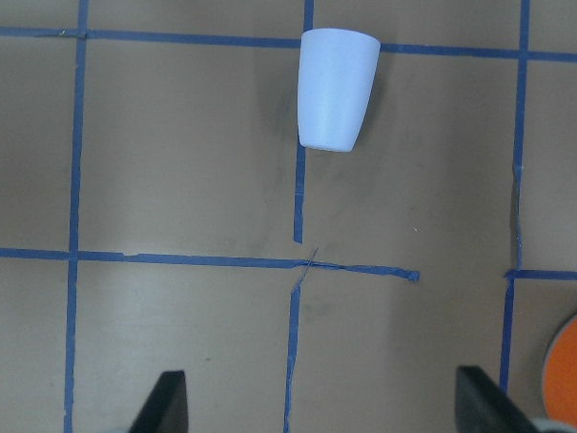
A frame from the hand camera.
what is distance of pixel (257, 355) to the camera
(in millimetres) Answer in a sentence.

From the lens, pixel (257, 355) is about 480 millimetres away.

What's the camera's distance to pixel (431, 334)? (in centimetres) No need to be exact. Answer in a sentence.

From where the picture was taken, pixel (431, 334) is about 48 centimetres away.

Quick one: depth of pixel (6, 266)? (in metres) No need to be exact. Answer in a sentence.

The camera is separated from pixel (6, 266) by 0.47 metres.

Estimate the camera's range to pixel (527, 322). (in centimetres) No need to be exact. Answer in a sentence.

In camera coordinates, pixel (527, 322) has a depth of 48 centimetres.

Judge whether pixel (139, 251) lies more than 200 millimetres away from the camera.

yes

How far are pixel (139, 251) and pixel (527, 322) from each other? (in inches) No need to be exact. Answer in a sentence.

In the real scene, pixel (139, 251) and pixel (527, 322) are separated by 17 inches, point to point.

